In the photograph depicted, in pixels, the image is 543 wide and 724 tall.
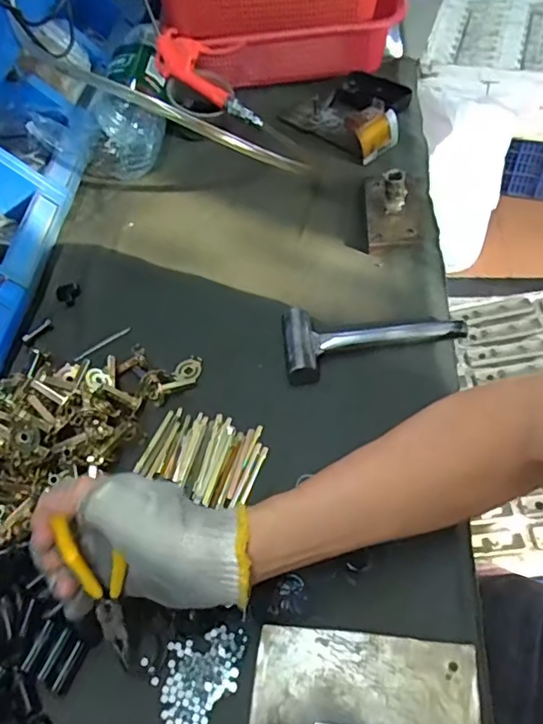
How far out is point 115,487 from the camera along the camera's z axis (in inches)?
13.83

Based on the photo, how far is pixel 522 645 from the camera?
515mm

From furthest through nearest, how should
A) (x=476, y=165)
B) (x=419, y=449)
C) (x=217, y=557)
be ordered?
(x=476, y=165) → (x=419, y=449) → (x=217, y=557)

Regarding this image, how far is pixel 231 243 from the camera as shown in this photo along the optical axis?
0.673 metres

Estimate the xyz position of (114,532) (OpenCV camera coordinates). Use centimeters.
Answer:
(-9.4, 10.3, 33.7)

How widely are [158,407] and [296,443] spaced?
0.144m

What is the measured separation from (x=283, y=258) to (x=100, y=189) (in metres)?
0.301

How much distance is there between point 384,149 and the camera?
0.743 metres

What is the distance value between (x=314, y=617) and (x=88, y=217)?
0.578m

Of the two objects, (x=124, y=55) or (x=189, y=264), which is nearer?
(x=189, y=264)

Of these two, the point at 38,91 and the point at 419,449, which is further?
the point at 38,91

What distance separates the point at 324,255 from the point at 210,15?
0.406m

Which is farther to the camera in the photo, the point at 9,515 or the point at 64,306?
the point at 64,306

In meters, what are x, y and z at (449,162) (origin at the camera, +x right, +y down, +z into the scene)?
(0.452, -0.508, 1.428)

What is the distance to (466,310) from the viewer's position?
1.083 meters

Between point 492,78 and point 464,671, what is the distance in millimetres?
1482

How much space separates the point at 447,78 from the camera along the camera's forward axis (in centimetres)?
143.1

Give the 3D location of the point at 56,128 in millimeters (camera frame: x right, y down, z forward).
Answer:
(-283, -308, 739)

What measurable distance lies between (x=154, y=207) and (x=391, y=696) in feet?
2.004

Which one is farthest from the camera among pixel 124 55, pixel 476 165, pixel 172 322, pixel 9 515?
pixel 476 165

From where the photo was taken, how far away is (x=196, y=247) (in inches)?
26.74

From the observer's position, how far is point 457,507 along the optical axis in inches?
15.88

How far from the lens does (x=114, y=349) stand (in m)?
0.611
